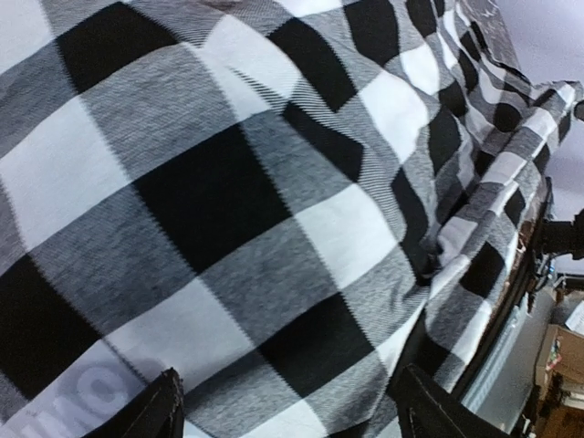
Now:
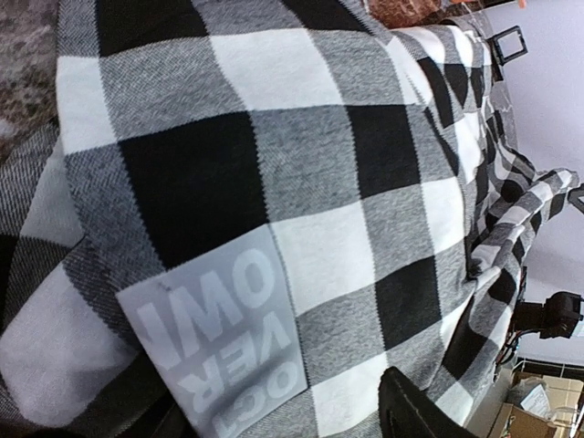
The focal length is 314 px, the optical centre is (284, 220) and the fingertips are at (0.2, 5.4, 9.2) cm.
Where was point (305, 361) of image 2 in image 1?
[207, 430]
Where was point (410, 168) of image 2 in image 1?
[266, 206]
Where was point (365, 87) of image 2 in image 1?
[167, 131]
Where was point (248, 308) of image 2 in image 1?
[107, 414]
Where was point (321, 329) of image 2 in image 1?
[212, 404]
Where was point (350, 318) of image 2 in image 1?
[242, 385]
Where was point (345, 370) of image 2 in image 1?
[260, 424]
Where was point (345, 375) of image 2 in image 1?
[262, 427]
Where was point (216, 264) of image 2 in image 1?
[62, 389]
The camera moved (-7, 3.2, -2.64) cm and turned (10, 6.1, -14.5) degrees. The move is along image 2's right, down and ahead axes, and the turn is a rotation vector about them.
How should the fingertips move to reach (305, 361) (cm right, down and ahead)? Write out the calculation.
Match in image 1: (207, 430)
Lens distortion: too large to triangulate
Depth by eye ~ 10.5 cm
Right of the camera ~ 0.8 cm
Down from the camera ~ 5.1 cm
Offset = (right, down, depth) - fingertips = (0.8, 5.1, 10.5) - (0.2, 5.4, 9.2) = (0.6, -0.3, 1.3) cm
Is that point where the fingertips would close? maybe
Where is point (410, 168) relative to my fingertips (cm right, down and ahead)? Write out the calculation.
Match in image 1: (266, 206)
Lens distortion: small
With the camera's turn undone = (266, 206) rotated by (-10, -6.1, 14.5) degrees = (229, 252)
Disparity in x = 229 - 410 = -181 px
Pixels from centre = 229 - 284 = -55 px
Depth = (focal length * move right - pixels from centre * move ahead) / disparity = (314 * (-7) - (-55) * (-2.64)) / (-181) = (-2198 - 145.2) / (-181) = -2343.2 / (-181) = 12.9 cm
Right of the camera ~ 5.5 cm
Down from the camera ~ -2.3 cm
Offset = (right, down, depth) - fingertips = (5.5, -2.3, 12.9) - (0.2, 5.4, 9.2) = (5.3, -7.7, 3.7) cm
Is that point where the fingertips would close? no
